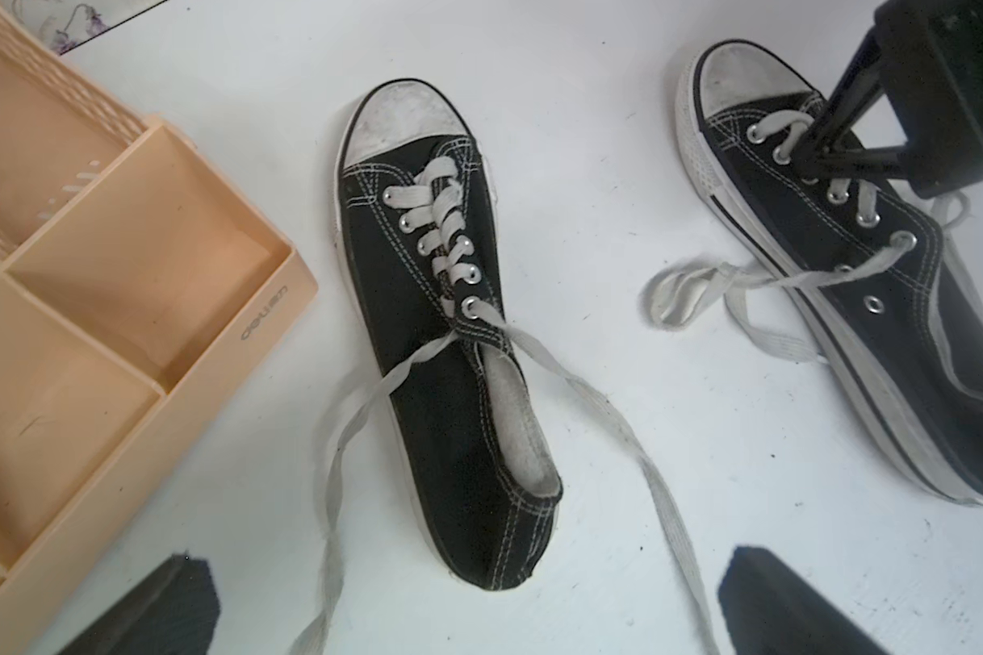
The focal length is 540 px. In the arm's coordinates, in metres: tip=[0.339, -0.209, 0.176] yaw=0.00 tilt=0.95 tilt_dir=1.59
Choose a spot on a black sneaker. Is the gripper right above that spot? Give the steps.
Black sneaker: pixel (414, 206)
Spot straight below the gripper: (485, 574)
Gap right in the image: about -0.034 m
Gap up in the image: about 0.156 m
Image right, in the arm's axes = (cos(yaw), sin(yaw)) = (cos(0.00), sin(0.00)) = (1.000, 0.000)
Image up, in the arm's axes = (-sin(yaw), cos(yaw)) = (0.000, 1.000)
Move = gap right * image right + gap up * image up = -0.034 * (1.000, 0.000) + 0.156 * (0.000, 1.000) = (-0.034, 0.156) m
Goal = tip + move = (0.339, -0.209) + (-0.034, 0.156) = (0.305, -0.053) m
Distance to move = sqrt((-0.034)^2 + 0.156^2) = 0.160 m
Lined up (within 0.02 m)? 0.160 >= 0.02, so no
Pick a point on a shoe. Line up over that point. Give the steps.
Shoe: pixel (974, 431)
Spot straight below the gripper: (485, 574)
Gap right in the image: about 0.212 m
Gap up in the image: about 0.050 m
Image right, in the arm's axes = (cos(yaw), sin(yaw)) = (cos(0.00), sin(0.00)) = (1.000, 0.000)
Image up, in the arm's axes = (-sin(yaw), cos(yaw)) = (0.000, 1.000)
Move = gap right * image right + gap up * image up = 0.212 * (1.000, 0.000) + 0.050 * (0.000, 1.000) = (0.212, 0.050) m
Goal = tip + move = (0.339, -0.209) + (0.212, 0.050) = (0.551, -0.159) m
Distance to move = sqrt(0.212^2 + 0.050^2) = 0.218 m
Already lined up (within 0.02 m)? 0.218 >= 0.02, so no
